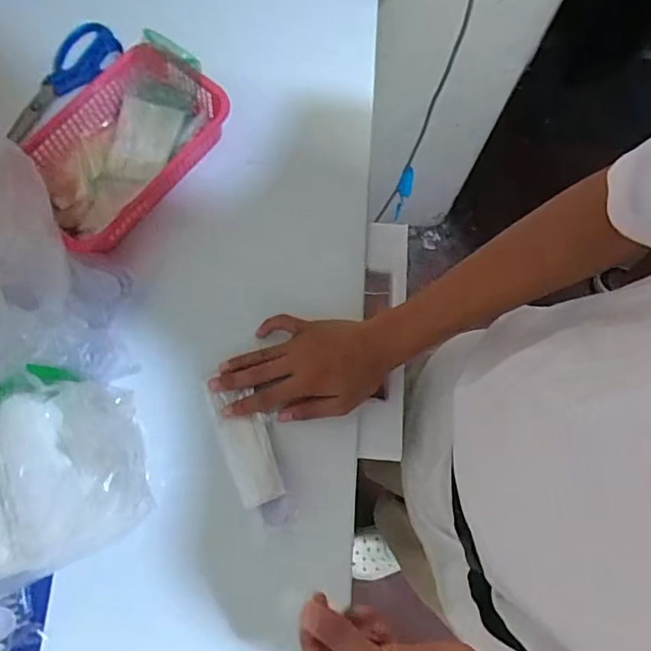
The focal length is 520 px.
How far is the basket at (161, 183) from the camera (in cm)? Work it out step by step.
Endpoints: (220, 86), (64, 243)
Physical span ≈ 23.2 cm
Span in the image = √((220 - 64)² + (243 - 86)²) = 221 px
Depth = focal length × physical span / span in the image = 520 × 23.2 / 221 = 54.6 cm
